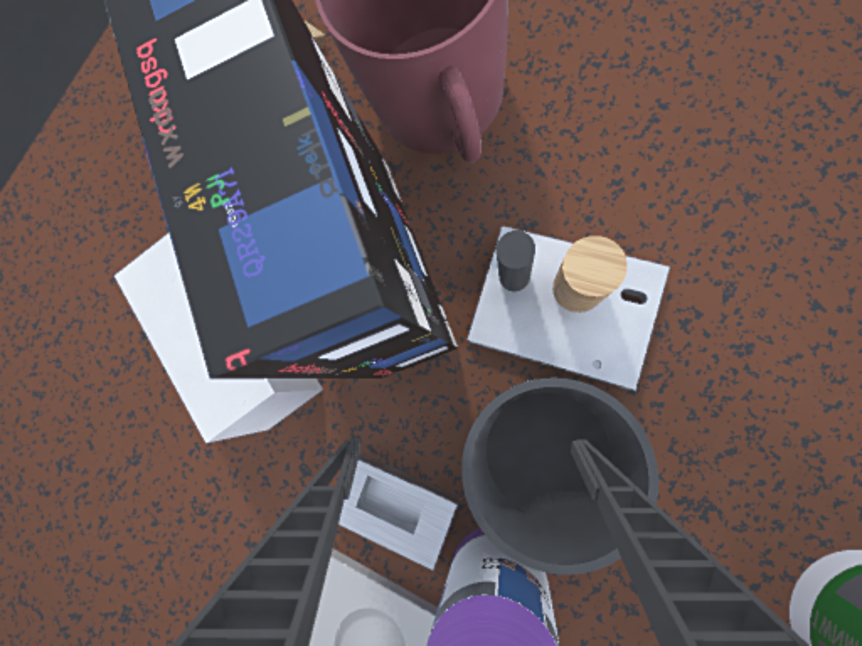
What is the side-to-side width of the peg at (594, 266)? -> 27 mm
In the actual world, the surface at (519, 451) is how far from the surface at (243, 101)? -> 205 mm
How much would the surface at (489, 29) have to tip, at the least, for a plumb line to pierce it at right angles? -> 89 degrees
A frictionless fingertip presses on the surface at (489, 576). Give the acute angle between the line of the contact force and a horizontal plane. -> 0 degrees
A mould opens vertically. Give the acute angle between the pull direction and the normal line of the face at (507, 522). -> 86 degrees
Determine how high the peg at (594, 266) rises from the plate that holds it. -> 49 mm
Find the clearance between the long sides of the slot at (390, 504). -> 19 mm
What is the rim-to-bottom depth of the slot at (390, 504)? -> 13 mm
